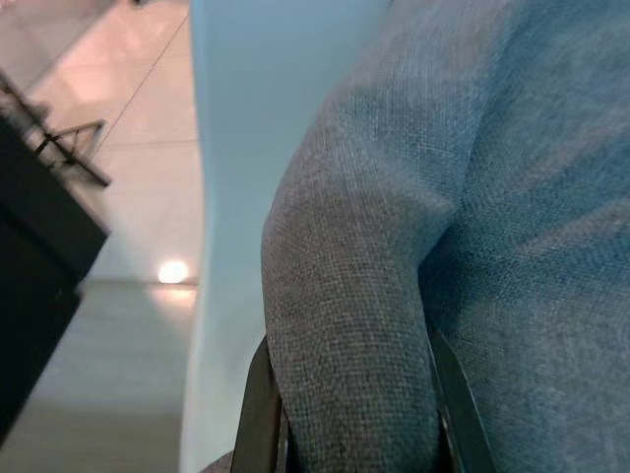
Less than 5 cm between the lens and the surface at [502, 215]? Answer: no
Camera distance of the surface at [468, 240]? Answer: 10.2 cm
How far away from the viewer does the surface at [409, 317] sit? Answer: 6.9 cm
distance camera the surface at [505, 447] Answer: 8.0 cm
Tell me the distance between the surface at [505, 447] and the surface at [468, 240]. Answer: 4.7 cm
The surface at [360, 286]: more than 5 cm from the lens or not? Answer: yes
